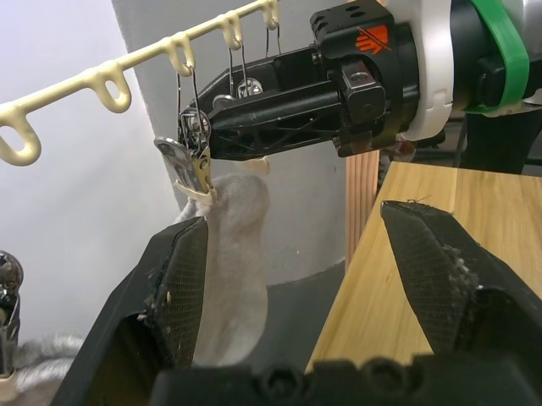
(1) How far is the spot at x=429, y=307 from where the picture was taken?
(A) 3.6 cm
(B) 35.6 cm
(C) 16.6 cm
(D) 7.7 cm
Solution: D
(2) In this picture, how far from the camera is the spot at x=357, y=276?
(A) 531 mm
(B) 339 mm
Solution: B
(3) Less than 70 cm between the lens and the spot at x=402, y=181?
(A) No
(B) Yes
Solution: B
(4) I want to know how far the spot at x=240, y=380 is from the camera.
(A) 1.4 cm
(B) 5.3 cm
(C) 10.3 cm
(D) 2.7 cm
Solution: B
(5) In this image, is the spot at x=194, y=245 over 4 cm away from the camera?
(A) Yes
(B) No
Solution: A
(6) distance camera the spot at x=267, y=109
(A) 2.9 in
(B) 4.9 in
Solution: B
